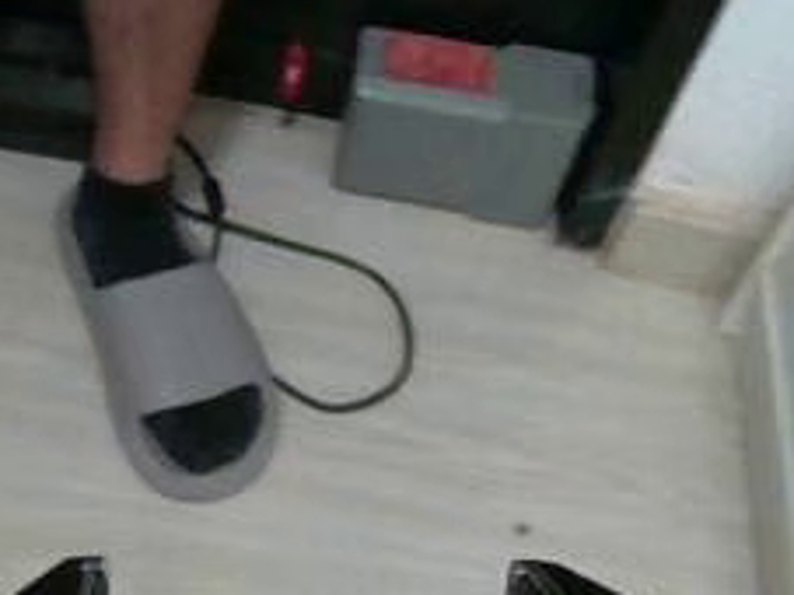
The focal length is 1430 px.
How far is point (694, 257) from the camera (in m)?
1.071
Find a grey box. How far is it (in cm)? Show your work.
Location: (463, 127)
Edges: (349, 101), (578, 147)
Size in the image = sqrt((578 - 349)^2 + (147 - 101)^2) = 234 px
True size: about 16.8 cm
Distance from the camera = focal length * true size / size in the image = 1430 * 16.8 / 234 = 102.7 cm
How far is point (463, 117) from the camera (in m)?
1.024
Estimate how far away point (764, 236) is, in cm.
103.2
